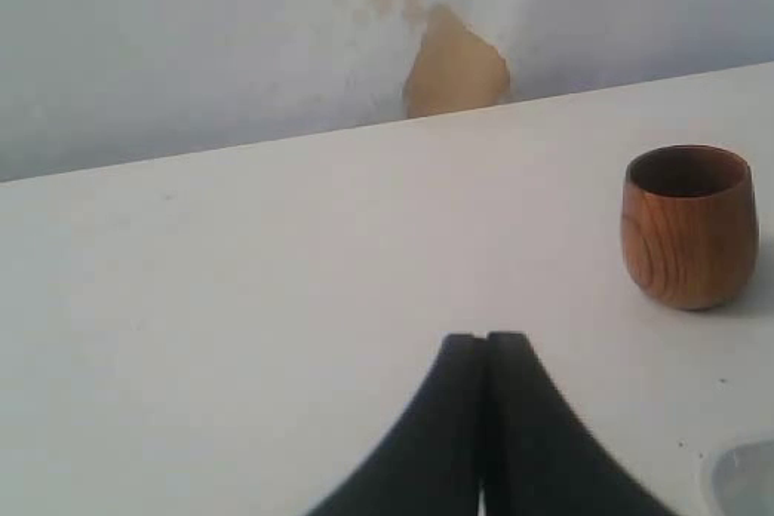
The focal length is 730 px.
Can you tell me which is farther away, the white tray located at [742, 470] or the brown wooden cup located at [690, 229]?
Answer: brown wooden cup
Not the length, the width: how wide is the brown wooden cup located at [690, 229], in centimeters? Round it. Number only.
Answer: 7
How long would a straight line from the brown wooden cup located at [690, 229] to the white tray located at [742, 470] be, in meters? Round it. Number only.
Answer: 0.12
